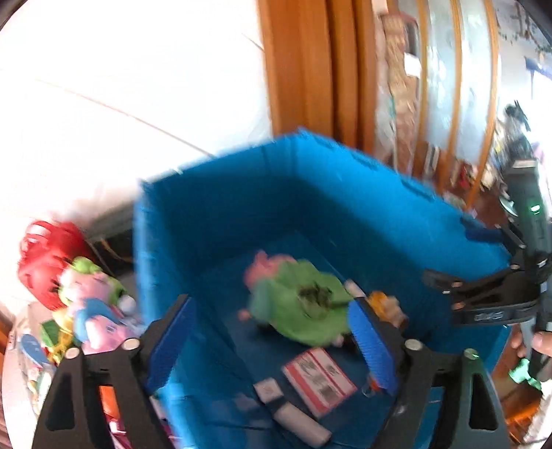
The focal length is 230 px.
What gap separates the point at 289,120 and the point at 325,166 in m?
0.300

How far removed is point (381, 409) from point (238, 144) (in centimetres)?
77.3

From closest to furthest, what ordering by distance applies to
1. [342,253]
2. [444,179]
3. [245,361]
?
[245,361], [342,253], [444,179]

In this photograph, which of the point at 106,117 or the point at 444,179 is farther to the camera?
the point at 444,179

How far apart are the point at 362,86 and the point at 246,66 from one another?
14.25 inches

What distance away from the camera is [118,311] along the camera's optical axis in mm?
386

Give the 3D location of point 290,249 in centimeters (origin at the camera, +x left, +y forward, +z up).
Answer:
(-3.6, 58.1, -6.4)

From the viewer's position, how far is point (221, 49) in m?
0.488

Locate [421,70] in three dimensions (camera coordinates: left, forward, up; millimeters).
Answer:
(-559, 583, 596)

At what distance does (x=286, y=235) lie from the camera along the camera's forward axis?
2.022ft

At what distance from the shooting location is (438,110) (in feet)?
2.366

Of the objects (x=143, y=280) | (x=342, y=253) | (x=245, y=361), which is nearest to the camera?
(x=143, y=280)

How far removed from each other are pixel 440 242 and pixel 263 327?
1.162 ft

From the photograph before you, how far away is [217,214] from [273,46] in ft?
1.632

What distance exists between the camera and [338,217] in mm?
483

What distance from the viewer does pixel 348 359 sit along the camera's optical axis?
34.4 cm

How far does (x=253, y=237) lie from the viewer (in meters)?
0.570

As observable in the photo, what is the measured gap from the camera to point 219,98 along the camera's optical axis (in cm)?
57.7

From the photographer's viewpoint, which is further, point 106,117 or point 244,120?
point 244,120

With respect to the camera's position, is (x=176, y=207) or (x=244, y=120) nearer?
(x=176, y=207)

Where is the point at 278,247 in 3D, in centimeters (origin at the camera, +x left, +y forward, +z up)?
(-0.8, 58.9, -5.8)

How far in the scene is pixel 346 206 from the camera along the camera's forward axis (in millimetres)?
449

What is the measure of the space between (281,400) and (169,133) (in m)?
0.705
